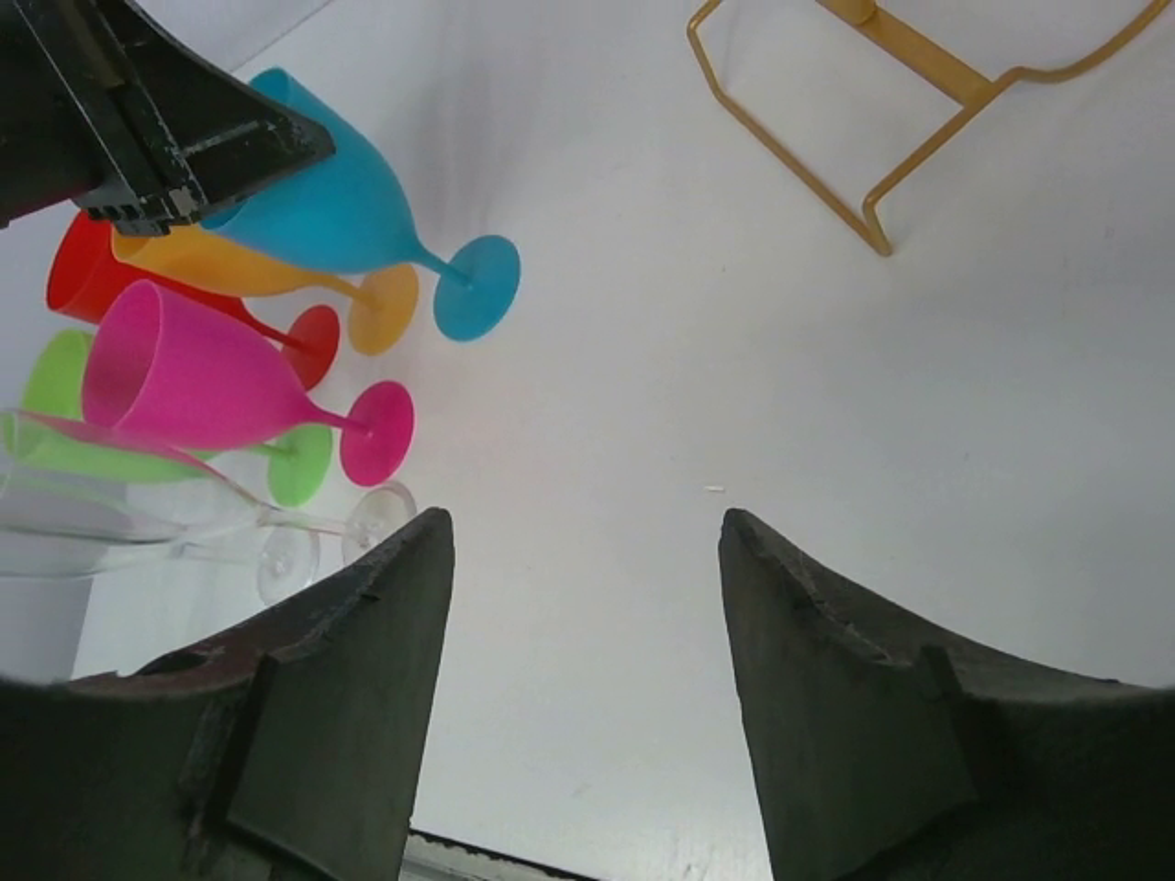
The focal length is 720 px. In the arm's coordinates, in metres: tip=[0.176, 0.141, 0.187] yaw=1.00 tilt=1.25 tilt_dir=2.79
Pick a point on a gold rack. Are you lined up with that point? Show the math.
Gold rack: pixel (920, 54)
Spot straight below the gripper: (827, 587)
Offset right in the picture ≈ 0.070 m
Offset up in the picture ≈ 0.205 m
Picture right, in the arm's axes = (cos(yaw), sin(yaw)) = (cos(1.00), sin(1.00)) = (0.540, 0.841)
Picture up, in the arm's axes = (-sin(yaw), cos(yaw)) = (-0.841, 0.540)
Move = offset right × picture right + offset up × picture up = 0.070 × (0.540, 0.841) + 0.205 × (-0.841, 0.540) = (-0.135, 0.170) m
New position = tip + move = (0.176, 0.141) + (-0.135, 0.170) = (0.041, 0.311) m
Length of the move = √((-0.135)² + 0.170²) = 0.217 m
Lined up (within 0.02 m)? 0.217 ≥ 0.02, so no
